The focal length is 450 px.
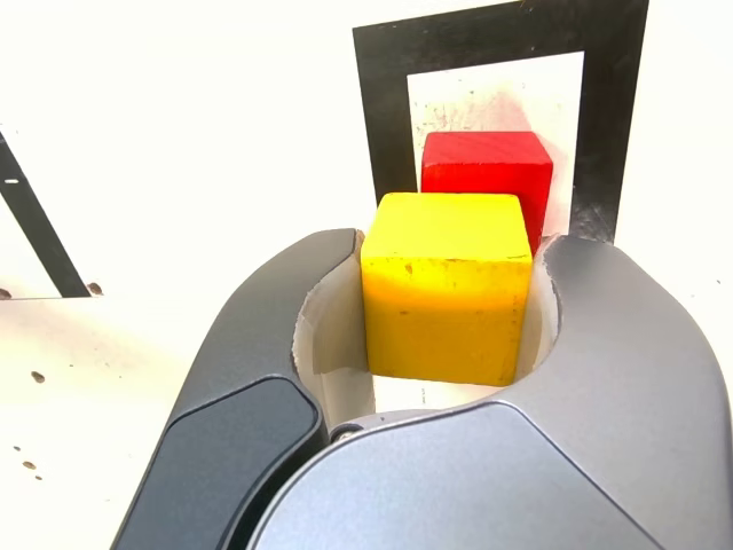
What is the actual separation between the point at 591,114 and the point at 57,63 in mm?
213

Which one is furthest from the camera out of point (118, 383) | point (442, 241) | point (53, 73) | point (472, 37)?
point (118, 383)

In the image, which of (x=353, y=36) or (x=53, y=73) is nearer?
(x=353, y=36)

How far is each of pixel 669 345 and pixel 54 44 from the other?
0.231 meters

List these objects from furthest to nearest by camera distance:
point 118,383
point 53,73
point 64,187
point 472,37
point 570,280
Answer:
point 118,383 > point 64,187 > point 53,73 > point 472,37 > point 570,280

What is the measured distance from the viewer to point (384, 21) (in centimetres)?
15.7

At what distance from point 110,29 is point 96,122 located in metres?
0.040

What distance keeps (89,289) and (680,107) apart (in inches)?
11.32

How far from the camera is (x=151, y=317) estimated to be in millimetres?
251

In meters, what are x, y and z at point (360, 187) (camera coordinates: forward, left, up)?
(0.191, 0.001, 0.038)

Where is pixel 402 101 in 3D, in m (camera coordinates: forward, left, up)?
(0.170, -0.015, 0.066)

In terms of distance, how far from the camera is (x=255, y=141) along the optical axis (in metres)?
0.188

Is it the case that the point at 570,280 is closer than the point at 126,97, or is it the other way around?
the point at 570,280

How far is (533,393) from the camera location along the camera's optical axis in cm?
6.3

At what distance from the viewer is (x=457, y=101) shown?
6.57 inches

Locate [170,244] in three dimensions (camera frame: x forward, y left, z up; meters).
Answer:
(0.222, 0.096, 0.015)

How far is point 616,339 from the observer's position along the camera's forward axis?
2.80 inches

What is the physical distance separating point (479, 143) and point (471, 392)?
139mm

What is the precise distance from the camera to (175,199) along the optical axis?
20.9 centimetres

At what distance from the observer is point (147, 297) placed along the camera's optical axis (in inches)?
9.58

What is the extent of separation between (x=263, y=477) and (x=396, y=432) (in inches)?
0.75

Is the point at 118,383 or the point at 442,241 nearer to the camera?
the point at 442,241

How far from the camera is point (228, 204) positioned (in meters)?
0.205
